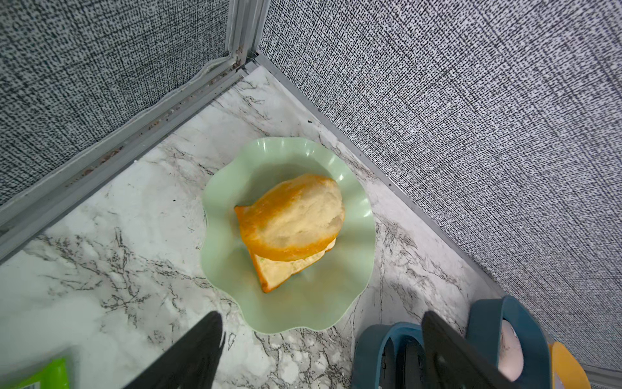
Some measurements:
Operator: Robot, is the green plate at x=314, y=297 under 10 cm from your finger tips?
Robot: No.
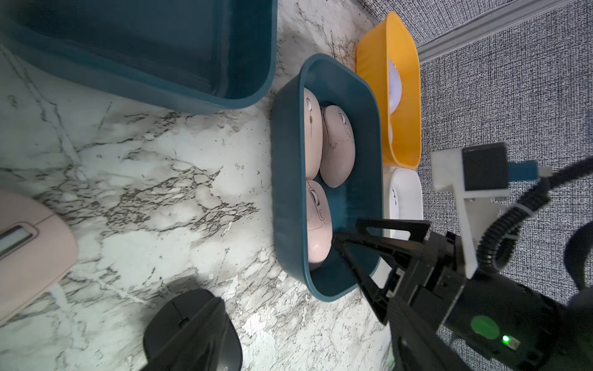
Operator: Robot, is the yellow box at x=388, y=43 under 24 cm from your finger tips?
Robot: No.
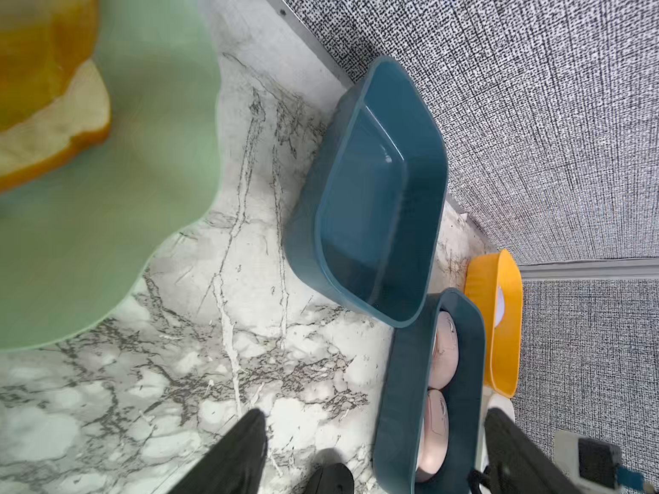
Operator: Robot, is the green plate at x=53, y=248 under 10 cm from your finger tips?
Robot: No.
